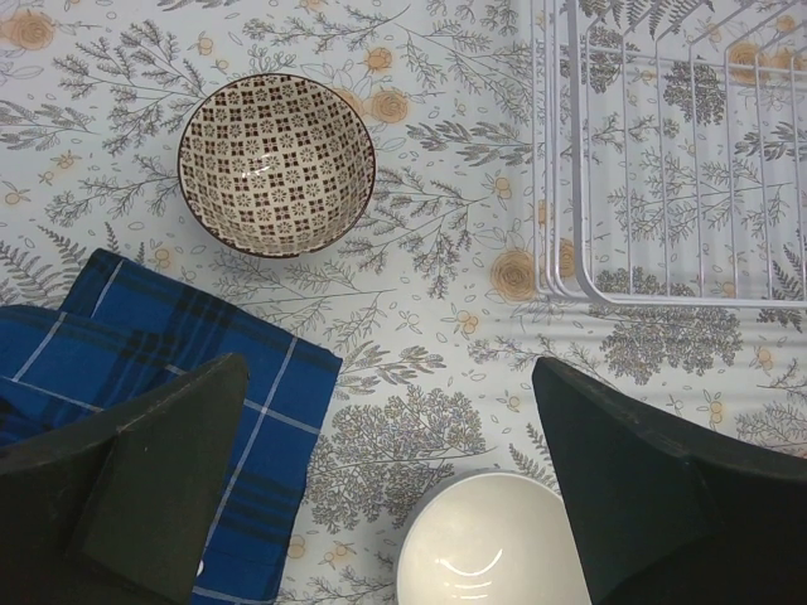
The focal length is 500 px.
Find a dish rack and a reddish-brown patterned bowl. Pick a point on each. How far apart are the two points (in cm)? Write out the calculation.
Dish rack: pixel (671, 139), depth: about 40.3 cm
Reddish-brown patterned bowl: pixel (279, 158), depth: about 34.7 cm
Gap in the image plane: about 31.1 cm
Depth gap = 40.3 - 34.7 = 5.6 cm
Total distance = sqrt(gap in the image plane^2 + depth gap^2) = sqrt(31.1^2 + 5.6^2) = 31.6 cm
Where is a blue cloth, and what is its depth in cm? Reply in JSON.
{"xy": [116, 295], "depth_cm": 31.5}
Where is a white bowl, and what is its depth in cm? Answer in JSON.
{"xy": [488, 541], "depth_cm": 34.2}
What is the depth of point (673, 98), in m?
0.41
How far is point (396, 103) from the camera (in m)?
0.38
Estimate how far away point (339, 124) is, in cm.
31.9
